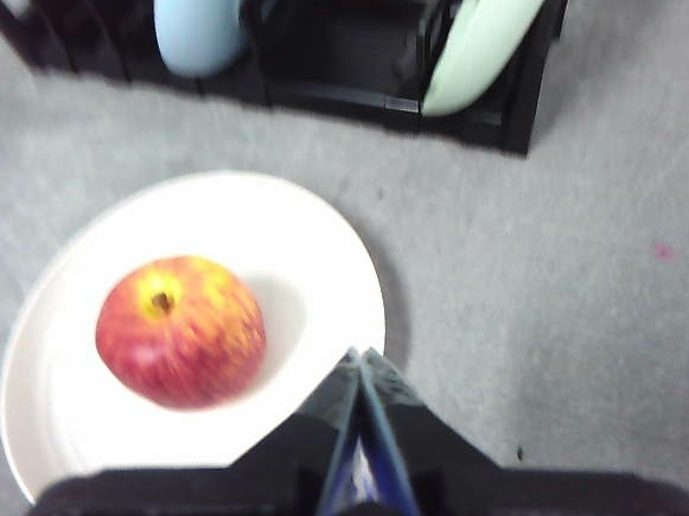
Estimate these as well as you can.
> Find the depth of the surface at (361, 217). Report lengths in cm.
about 32.7 cm
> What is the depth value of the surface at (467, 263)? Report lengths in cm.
about 29.9 cm
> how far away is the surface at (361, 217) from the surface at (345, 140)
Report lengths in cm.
about 6.3 cm
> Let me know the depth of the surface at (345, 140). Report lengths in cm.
about 35.8 cm
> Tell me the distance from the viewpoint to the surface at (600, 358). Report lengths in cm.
about 26.0 cm
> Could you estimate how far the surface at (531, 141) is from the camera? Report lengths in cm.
about 33.2 cm
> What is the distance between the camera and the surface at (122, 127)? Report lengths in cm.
about 39.7 cm
